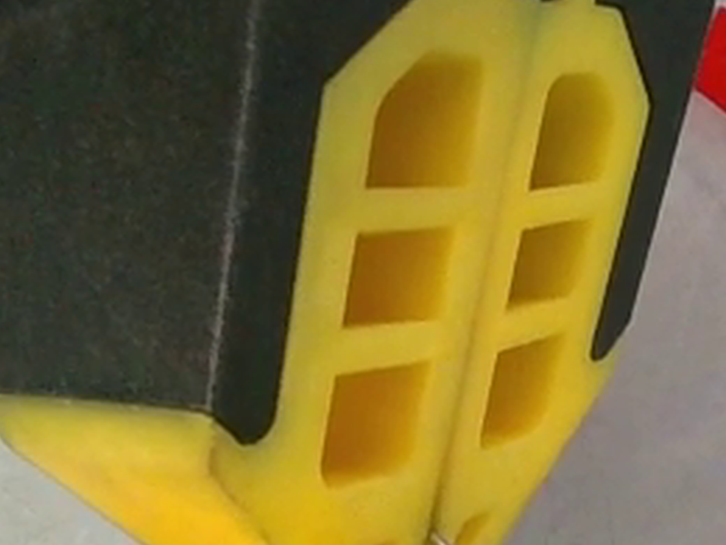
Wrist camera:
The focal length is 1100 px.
- What depth does the camera see pixel (342,238) at? Round it.
- 8 cm
- Checking: how far is pixel (149,1) from pixel (342,238)? Round it.
- 2 cm
- How far is it from pixel (543,222) over to pixel (450,34)? Round it.
- 2 cm
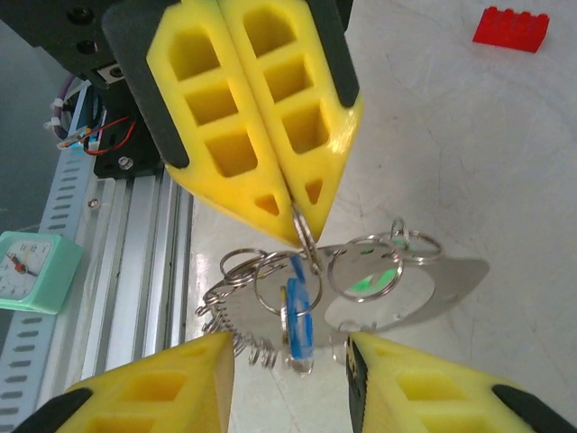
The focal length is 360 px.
- What depth does the camera see pixel (185,390) at? Round it.
- 6 cm
- Checking: how far is pixel (151,120) from pixel (54,391)? Round it.
- 28 cm
- How far is it from pixel (400,93) over to pixel (185,390)? Round it.
- 37 cm
